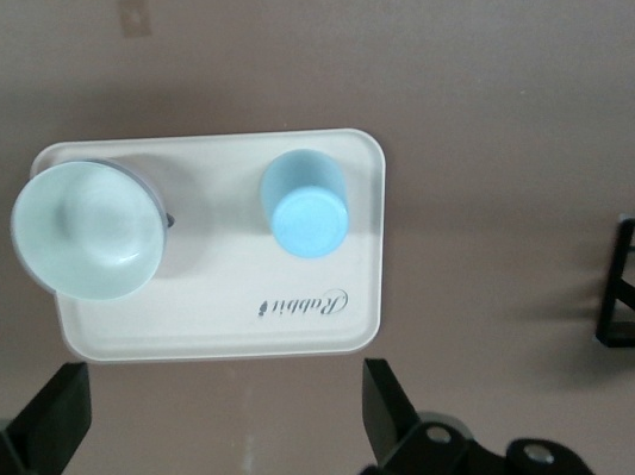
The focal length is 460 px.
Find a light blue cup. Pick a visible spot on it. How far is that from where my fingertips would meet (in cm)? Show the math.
Where the fingertips would meet: at (228, 368), depth ~ 16.4 cm
Light blue cup: at (303, 189), depth ~ 32.9 cm
Ahead = object depth - fingertip depth = 32.9 - 16.4 = 16.5 cm
Right of the fingertips ~ 4.3 cm
Down from the fingertips ~ -6.5 cm
Distance = sqrt(ahead**2 + right**2 + down**2) = sqrt(16.5**2 + 4.3**2 + (-6.5)**2) = 18.2 cm
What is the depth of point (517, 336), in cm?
46.0
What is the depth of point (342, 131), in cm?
39.7
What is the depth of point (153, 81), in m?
0.388
